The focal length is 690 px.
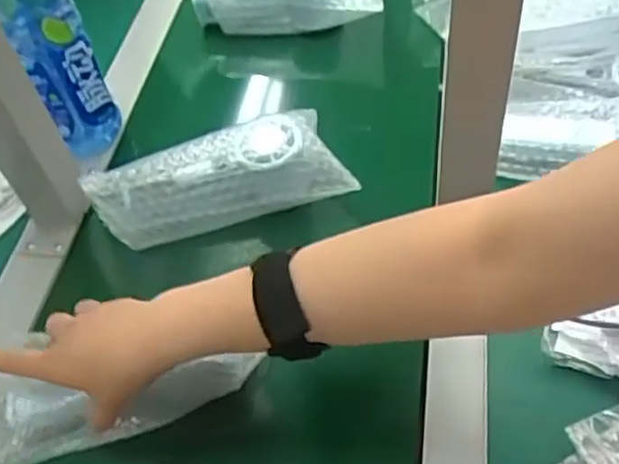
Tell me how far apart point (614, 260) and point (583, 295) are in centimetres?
3.5

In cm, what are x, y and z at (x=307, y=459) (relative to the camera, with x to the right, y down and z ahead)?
(-0.1, 17.8, 55.0)

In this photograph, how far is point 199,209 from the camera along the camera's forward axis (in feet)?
1.794

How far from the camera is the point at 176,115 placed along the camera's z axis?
1.123m

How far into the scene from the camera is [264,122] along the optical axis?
569 millimetres

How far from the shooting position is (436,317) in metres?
0.357

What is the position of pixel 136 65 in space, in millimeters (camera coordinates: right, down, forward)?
(-215, -208, 862)

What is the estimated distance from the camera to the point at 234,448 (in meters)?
0.538

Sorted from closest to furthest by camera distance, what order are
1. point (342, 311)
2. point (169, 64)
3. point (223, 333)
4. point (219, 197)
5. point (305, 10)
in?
1. point (342, 311)
2. point (223, 333)
3. point (219, 197)
4. point (305, 10)
5. point (169, 64)

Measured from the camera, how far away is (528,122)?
0.578 metres

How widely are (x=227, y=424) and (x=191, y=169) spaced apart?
0.196m

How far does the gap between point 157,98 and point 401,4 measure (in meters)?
0.507

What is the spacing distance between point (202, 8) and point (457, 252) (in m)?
0.489

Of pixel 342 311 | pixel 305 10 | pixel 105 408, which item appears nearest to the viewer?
pixel 342 311

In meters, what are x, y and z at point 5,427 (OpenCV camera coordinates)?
(-0.203, 0.131, 0.481)

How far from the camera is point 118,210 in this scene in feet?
1.739

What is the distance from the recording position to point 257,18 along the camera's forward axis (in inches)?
27.92

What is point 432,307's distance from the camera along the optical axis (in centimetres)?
35.3

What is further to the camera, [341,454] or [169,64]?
[169,64]

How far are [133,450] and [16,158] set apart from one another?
0.234m

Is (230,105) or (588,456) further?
(230,105)

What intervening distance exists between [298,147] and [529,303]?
0.899ft

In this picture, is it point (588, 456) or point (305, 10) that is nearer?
point (588, 456)
